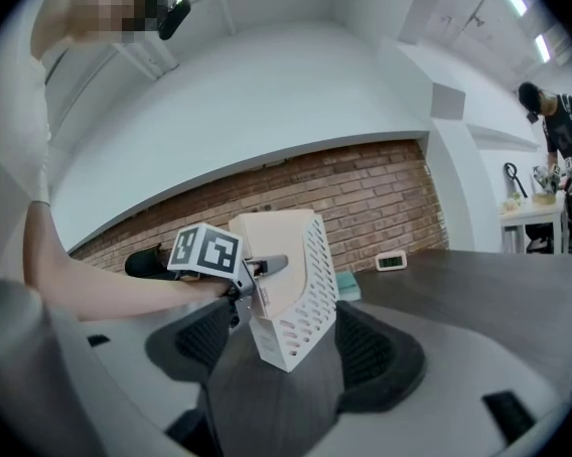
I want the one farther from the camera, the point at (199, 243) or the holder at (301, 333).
The holder at (301, 333).

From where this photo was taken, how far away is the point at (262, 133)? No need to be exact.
67 centimetres.

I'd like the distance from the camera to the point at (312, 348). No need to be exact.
30 centimetres.

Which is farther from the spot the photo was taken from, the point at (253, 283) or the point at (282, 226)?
The point at (282, 226).

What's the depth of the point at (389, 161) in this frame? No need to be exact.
76 centimetres.

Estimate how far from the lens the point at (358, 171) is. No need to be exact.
76 centimetres.

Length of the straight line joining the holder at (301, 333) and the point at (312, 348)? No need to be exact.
6 centimetres.

